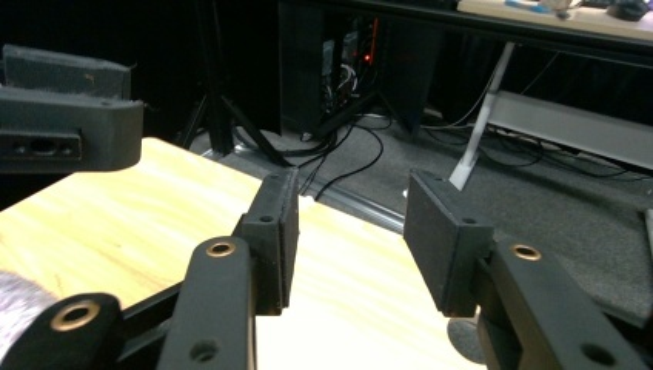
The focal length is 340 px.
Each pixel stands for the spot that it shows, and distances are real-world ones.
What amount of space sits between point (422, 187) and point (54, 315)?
0.082 metres

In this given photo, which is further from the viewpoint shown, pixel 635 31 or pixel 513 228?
pixel 513 228

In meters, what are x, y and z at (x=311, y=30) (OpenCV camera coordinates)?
(-0.056, -0.621, 1.341)

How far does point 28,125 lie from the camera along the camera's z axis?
102mm

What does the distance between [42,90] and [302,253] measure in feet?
0.938

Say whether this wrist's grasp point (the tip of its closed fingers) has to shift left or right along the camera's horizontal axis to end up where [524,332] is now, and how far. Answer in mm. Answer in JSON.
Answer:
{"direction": "right", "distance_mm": 23}

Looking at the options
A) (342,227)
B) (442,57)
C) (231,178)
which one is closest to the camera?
(342,227)

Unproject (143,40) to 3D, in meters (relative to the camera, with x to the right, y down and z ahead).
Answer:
(-0.633, -0.500, 1.156)

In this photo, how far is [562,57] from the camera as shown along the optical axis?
1.445m

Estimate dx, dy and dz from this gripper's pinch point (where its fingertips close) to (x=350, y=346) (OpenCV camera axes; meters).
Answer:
(0.013, 0.138, 0.187)

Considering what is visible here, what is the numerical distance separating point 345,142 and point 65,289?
4.895ft

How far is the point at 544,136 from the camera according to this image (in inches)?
54.28

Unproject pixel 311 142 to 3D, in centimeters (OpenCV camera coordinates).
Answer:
(-7.2, -21.5, 172.1)

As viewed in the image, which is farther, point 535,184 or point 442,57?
point 442,57

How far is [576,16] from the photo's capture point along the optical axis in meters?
0.842

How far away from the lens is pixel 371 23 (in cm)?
181.7

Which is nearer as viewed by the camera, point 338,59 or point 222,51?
point 222,51

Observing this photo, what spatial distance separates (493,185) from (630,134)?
1.636ft

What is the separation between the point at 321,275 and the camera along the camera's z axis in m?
0.356

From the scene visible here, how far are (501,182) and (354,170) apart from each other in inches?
26.39

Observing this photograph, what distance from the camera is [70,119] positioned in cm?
10.6

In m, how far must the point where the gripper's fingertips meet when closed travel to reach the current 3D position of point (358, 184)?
1.374

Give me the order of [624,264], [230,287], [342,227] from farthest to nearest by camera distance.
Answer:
[624,264], [342,227], [230,287]

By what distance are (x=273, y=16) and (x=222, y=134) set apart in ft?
1.789

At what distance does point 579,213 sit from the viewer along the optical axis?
4.539 feet

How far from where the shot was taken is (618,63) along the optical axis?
1411mm

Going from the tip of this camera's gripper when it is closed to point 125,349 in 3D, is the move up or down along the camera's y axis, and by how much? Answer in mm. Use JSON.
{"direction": "down", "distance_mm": 20}
